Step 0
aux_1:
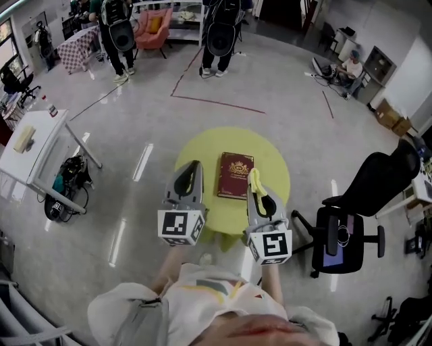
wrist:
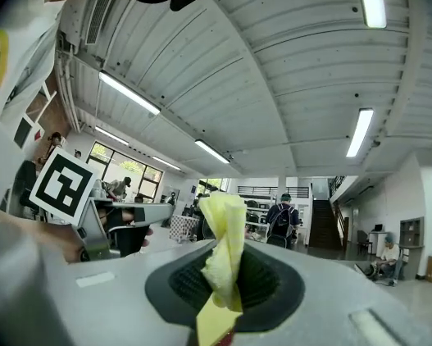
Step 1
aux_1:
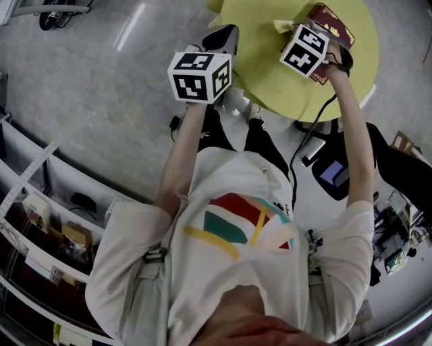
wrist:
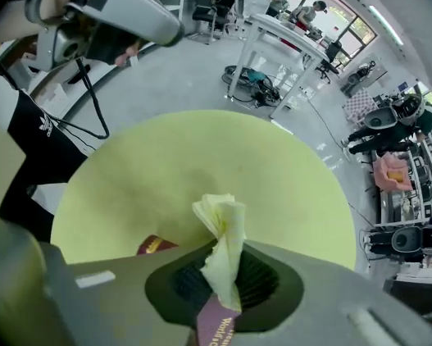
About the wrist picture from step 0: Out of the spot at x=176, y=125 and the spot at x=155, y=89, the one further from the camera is the spot at x=176, y=125.
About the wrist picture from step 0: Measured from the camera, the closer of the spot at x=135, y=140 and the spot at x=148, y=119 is the spot at x=148, y=119.
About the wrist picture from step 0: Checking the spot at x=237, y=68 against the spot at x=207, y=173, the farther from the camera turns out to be the spot at x=207, y=173.
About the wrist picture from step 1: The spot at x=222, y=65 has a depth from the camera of 1.41m.
